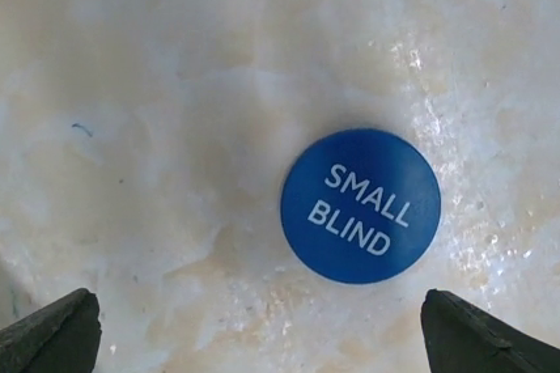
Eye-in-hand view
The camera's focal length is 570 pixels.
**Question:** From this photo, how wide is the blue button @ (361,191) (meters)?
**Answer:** 0.048 meters

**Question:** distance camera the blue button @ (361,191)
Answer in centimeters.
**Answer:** 17.1 centimeters

